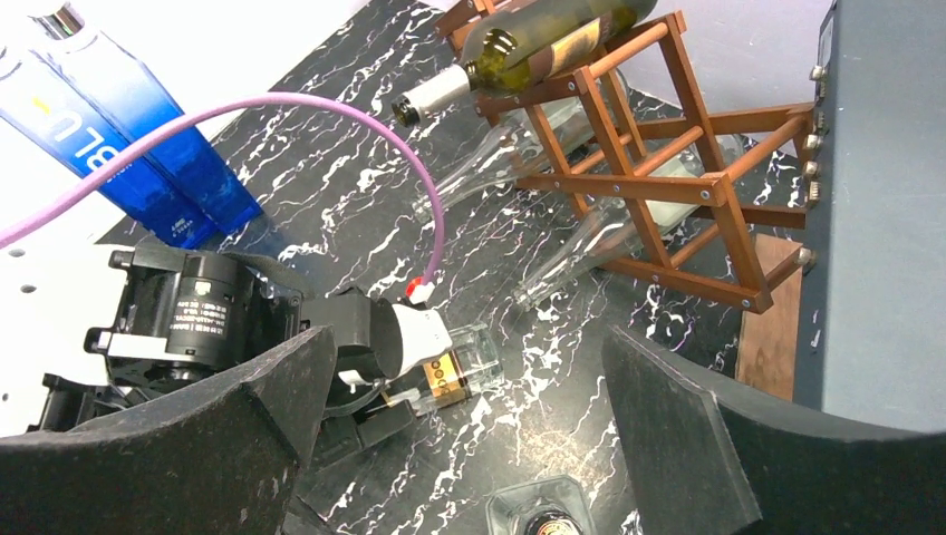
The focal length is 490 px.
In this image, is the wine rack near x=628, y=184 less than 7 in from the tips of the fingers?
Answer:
no
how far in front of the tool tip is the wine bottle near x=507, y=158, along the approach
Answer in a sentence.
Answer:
The forward offset of the wine bottle near x=507, y=158 from the gripper's fingertips along the tool axis is 15.0 in.
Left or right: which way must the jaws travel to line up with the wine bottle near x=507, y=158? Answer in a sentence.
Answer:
The side of the gripper that the wine bottle near x=507, y=158 is on is the right.
